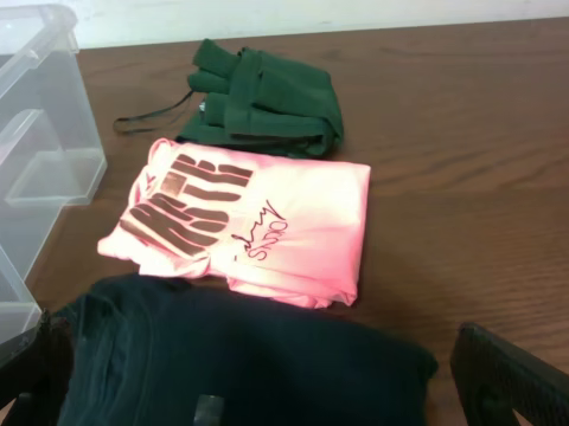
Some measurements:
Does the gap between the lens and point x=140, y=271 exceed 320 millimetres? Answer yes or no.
no
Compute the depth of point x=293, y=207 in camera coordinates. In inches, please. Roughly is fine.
11 inches
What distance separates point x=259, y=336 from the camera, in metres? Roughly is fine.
0.21 metres
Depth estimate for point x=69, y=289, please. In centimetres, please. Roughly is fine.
26 centimetres
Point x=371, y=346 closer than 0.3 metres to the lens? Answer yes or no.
yes
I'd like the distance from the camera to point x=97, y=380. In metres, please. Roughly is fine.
0.20 metres
